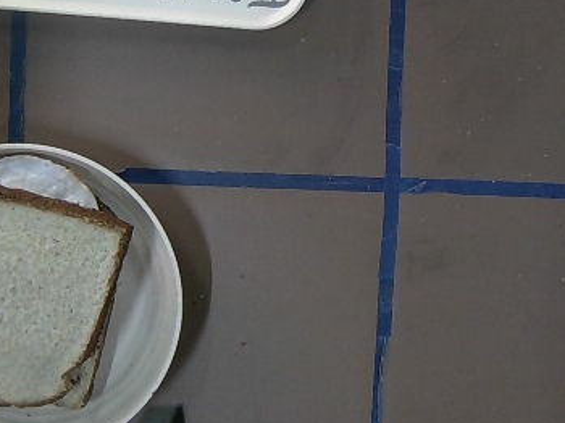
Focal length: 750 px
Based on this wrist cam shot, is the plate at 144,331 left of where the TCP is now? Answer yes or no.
Yes
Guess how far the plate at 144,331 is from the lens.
48.6 centimeters
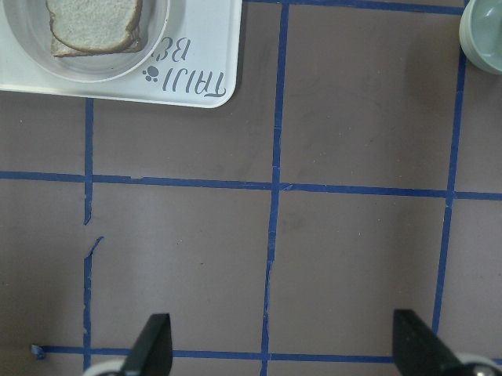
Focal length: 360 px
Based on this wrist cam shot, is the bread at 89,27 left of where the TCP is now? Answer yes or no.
Yes
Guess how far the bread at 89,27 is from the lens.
41.9 centimeters
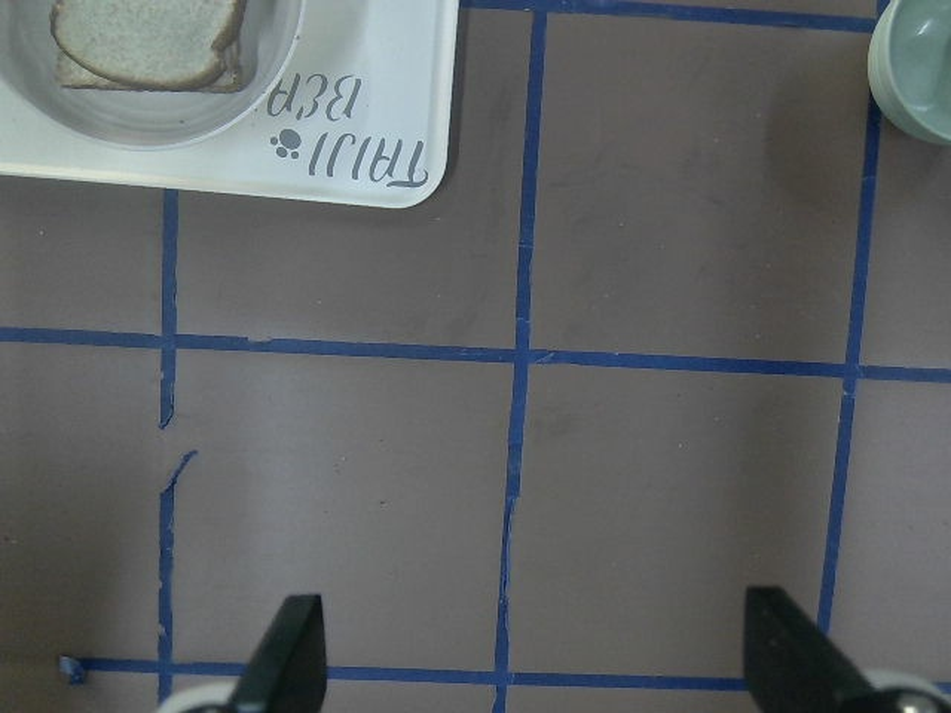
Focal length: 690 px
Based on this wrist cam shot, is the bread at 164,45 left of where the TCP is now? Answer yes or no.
Yes
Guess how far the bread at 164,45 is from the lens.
41.9 centimeters
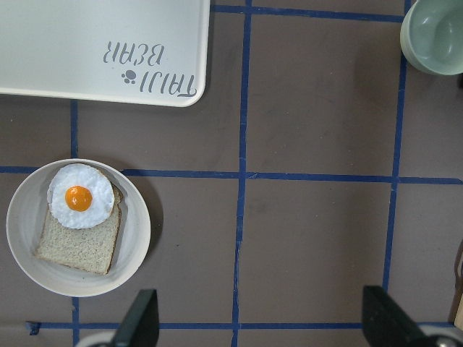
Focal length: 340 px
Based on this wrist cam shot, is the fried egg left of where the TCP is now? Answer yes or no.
Yes
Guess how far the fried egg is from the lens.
46.1 centimeters
